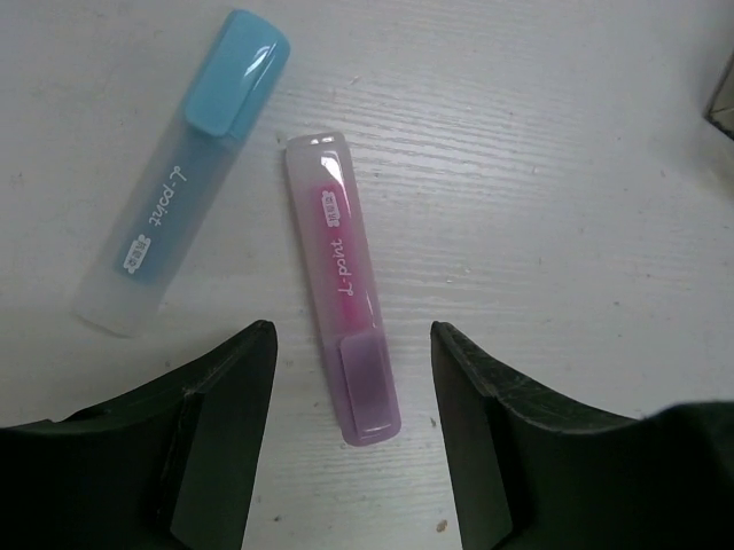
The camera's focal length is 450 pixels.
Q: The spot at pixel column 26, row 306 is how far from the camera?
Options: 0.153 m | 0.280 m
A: 0.153 m
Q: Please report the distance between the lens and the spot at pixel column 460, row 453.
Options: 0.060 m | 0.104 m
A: 0.104 m
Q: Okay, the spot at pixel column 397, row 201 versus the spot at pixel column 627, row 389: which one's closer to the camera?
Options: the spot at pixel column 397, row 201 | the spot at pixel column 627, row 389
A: the spot at pixel column 397, row 201
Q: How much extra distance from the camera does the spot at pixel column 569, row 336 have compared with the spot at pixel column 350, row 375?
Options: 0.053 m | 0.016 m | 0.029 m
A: 0.029 m
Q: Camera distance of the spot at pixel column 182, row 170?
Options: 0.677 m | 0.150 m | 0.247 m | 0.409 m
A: 0.150 m
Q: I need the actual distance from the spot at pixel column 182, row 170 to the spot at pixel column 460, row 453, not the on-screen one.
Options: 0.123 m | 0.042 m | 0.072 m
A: 0.123 m
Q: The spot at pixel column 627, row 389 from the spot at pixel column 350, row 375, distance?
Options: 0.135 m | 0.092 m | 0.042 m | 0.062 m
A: 0.135 m
